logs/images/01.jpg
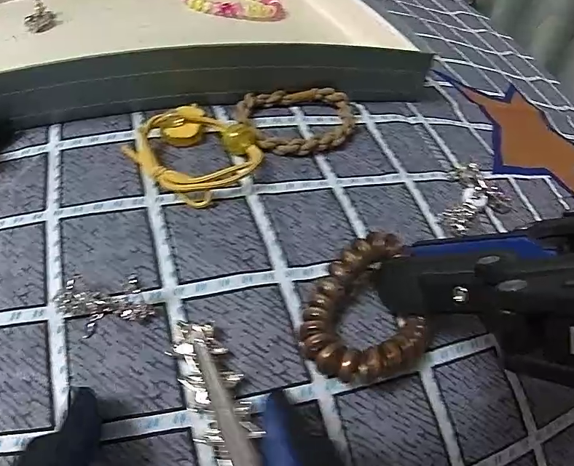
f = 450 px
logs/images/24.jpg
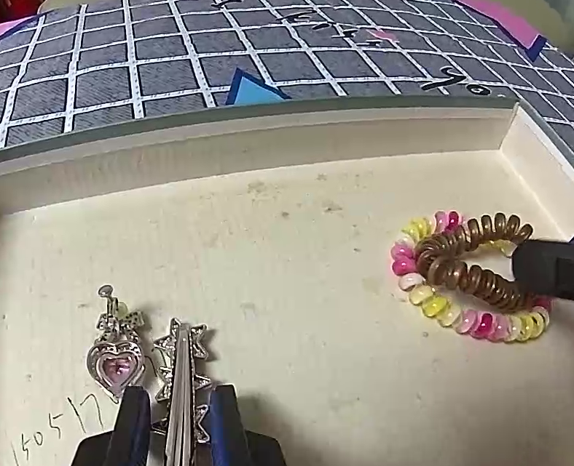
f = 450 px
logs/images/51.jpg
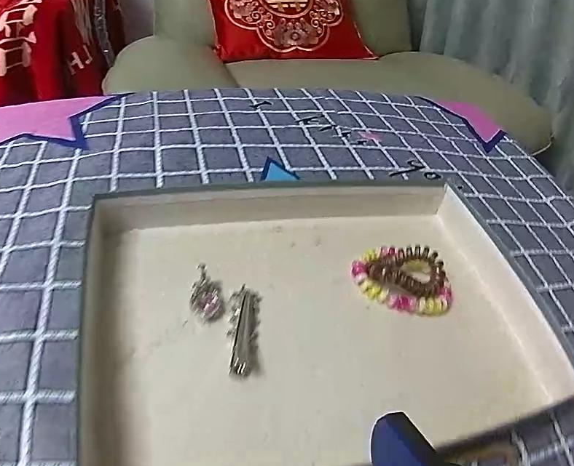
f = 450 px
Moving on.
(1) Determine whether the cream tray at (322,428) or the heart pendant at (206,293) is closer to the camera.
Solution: cream tray
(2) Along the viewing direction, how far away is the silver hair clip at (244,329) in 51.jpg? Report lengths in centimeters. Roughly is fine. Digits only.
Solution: 25
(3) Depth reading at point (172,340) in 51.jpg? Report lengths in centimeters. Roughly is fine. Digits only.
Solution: 24
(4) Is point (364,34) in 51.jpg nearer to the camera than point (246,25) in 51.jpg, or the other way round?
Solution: point (246,25) in 51.jpg
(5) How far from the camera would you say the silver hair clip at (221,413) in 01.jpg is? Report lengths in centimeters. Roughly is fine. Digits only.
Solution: 12
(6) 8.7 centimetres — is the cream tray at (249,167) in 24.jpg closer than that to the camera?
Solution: no
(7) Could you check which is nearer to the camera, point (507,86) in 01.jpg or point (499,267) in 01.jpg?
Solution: point (499,267) in 01.jpg
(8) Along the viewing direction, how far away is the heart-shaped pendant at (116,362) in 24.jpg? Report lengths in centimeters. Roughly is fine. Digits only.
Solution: 13
